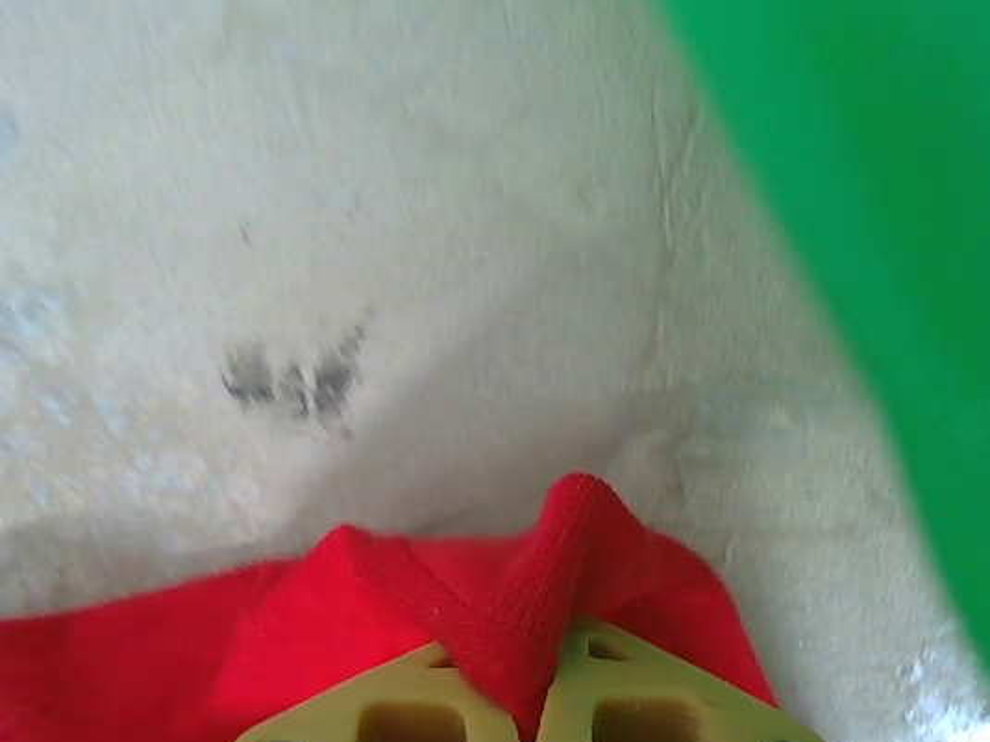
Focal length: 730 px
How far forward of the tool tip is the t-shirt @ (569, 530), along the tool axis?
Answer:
0.3 in
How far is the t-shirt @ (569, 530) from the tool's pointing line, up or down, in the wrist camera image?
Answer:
up: 0.6 in
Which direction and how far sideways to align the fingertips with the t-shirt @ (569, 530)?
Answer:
right: 0.2 in
